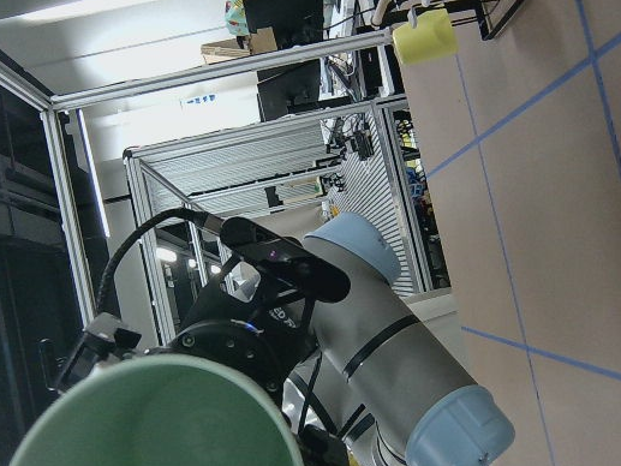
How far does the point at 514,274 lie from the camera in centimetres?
102.7

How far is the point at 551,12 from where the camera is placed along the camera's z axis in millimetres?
726

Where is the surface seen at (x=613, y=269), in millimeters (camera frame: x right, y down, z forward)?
(385, 47, 713)

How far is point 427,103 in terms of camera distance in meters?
1.324

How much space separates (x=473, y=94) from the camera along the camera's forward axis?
1036 mm

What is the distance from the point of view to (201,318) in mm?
343

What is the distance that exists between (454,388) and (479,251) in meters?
0.832

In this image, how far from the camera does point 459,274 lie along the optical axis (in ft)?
4.492

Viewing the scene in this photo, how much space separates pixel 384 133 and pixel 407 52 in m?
1.320

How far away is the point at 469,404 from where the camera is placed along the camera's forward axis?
1.291 feet

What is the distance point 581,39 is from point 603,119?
10.0cm

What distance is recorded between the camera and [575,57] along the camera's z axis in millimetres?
695

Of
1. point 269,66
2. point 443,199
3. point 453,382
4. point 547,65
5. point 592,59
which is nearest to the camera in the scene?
point 453,382

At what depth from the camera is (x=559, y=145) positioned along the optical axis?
0.780 m

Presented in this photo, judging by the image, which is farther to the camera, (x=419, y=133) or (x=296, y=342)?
(x=419, y=133)

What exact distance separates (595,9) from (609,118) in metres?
0.124

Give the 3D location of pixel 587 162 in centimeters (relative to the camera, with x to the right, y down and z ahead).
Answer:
(35.5, -9.0, 72.1)

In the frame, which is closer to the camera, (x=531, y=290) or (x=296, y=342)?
(x=296, y=342)

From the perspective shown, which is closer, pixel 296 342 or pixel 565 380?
pixel 296 342

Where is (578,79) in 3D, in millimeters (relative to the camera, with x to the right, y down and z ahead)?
(333, -190, 702)

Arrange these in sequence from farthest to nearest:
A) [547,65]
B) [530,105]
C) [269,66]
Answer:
[269,66] > [530,105] > [547,65]

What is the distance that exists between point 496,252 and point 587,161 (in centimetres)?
39.1

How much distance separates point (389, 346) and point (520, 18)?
1.981 ft
